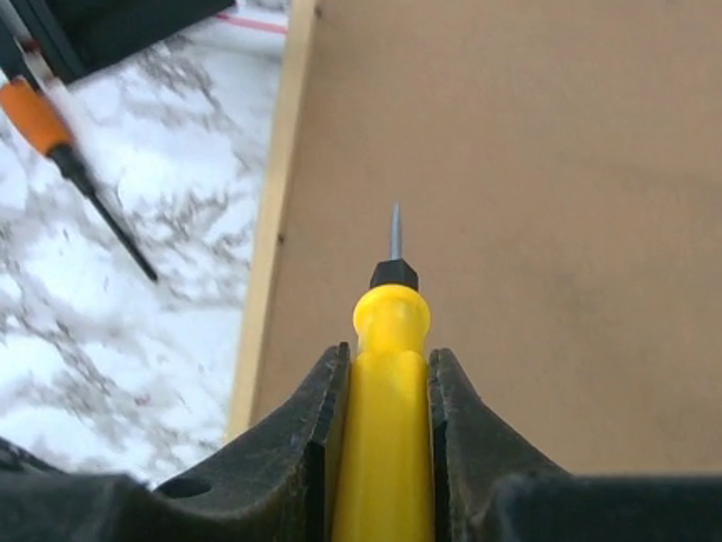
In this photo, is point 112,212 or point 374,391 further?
point 112,212

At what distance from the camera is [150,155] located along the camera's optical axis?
465 mm

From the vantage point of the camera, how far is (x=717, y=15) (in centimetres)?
27.6

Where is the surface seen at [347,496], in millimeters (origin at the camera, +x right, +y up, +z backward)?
(-2, -36, -106)

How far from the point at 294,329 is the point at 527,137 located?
0.17 meters

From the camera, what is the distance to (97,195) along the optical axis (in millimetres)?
485

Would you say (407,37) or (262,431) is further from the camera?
(407,37)

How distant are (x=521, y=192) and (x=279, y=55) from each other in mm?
188

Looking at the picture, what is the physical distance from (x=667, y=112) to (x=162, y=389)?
0.36 metres

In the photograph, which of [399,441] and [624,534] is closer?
[624,534]

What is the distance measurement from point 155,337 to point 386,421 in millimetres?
373

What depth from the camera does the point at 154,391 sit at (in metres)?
0.46

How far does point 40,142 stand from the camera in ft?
1.58

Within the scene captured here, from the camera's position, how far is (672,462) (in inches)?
11.68

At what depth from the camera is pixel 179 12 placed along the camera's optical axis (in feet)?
0.97

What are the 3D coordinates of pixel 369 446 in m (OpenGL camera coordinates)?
(0.002, -0.030, -0.113)

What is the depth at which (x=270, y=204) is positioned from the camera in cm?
38.3

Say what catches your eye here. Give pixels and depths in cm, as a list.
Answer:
- fibreboard (632,174): 29.8 cm
- yellow-handled screwdriver (384,442): 11.2 cm
